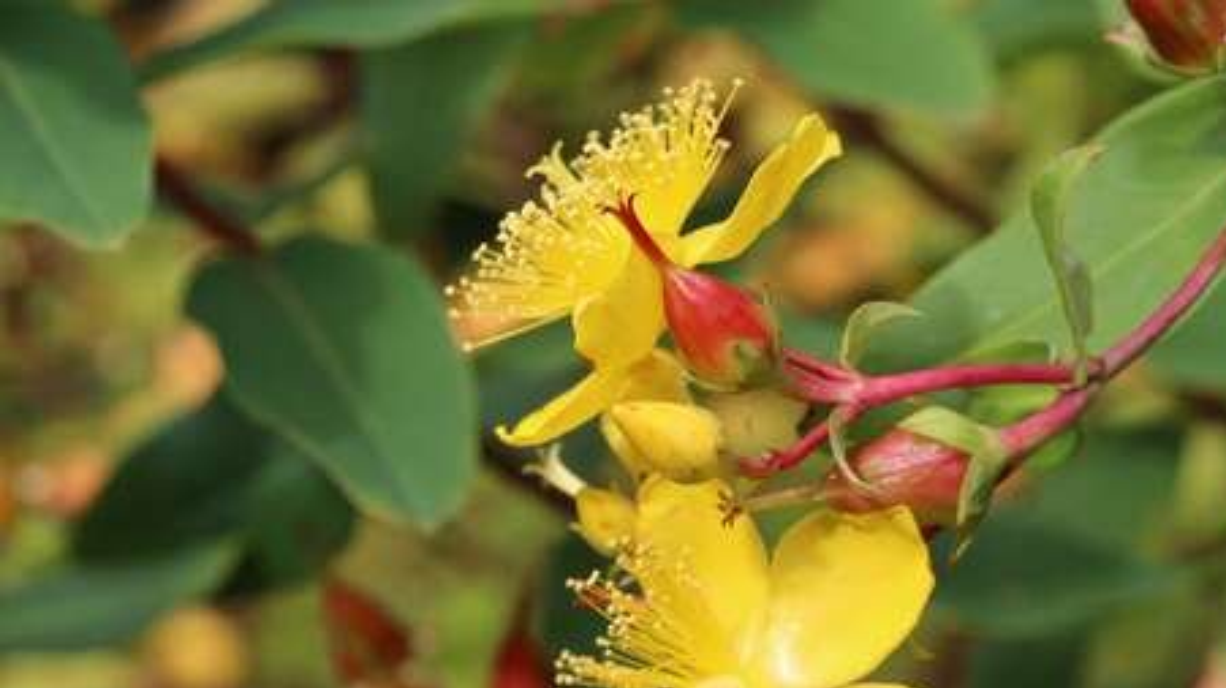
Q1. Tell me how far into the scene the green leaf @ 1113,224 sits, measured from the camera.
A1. About 26.8 cm from the camera.

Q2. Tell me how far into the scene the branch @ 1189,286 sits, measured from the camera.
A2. About 25.1 cm from the camera.

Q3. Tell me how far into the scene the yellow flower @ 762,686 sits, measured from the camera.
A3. About 25.8 cm from the camera.

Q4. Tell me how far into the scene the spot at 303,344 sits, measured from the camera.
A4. About 31.6 cm from the camera.

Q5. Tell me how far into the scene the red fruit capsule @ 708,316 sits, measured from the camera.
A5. About 24.6 cm from the camera.

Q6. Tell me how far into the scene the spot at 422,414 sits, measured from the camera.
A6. About 30.7 cm from the camera.

